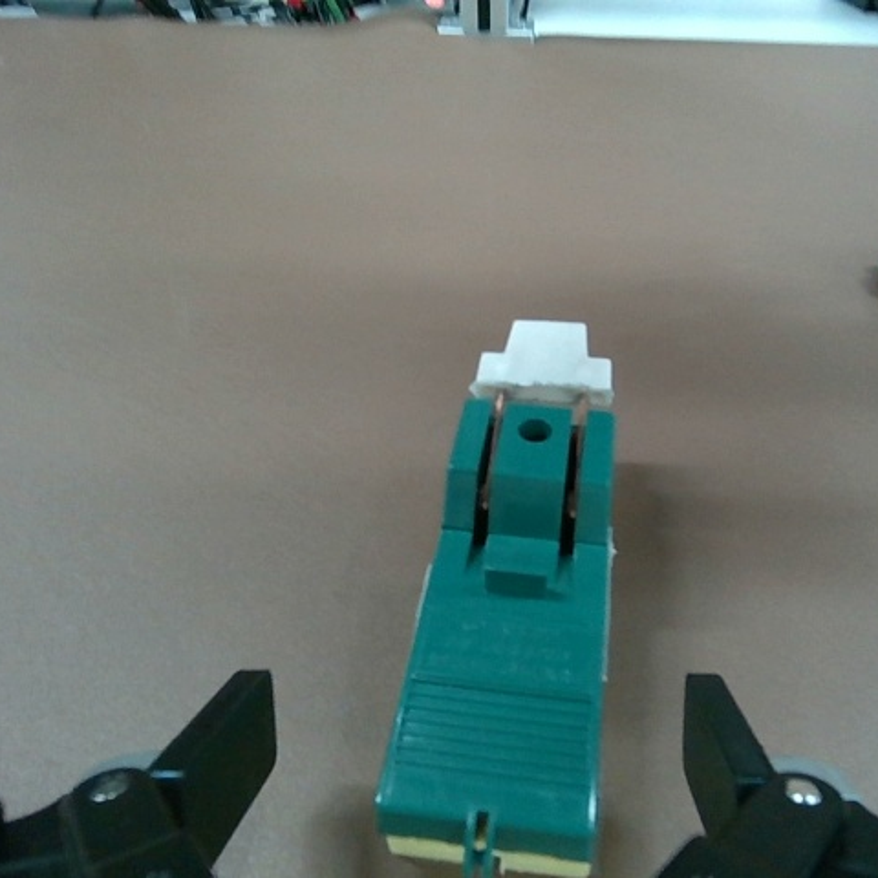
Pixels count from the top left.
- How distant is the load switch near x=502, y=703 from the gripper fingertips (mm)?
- 19 millimeters.
